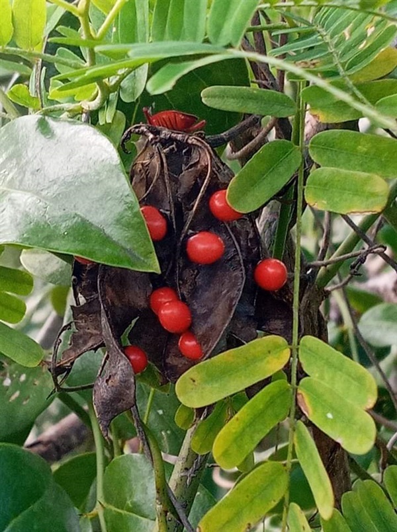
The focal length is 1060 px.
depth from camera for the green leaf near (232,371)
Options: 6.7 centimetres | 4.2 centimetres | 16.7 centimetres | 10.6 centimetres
16.7 centimetres
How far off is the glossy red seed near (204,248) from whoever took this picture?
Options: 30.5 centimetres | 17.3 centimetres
17.3 centimetres
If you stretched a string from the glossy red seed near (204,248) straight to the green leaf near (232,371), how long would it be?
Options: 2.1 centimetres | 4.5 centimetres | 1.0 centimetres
2.1 centimetres
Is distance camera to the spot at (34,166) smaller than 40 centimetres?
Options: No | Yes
Yes
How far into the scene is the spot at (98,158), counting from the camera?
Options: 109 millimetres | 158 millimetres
158 millimetres
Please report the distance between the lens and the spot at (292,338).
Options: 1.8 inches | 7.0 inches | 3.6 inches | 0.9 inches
7.0 inches
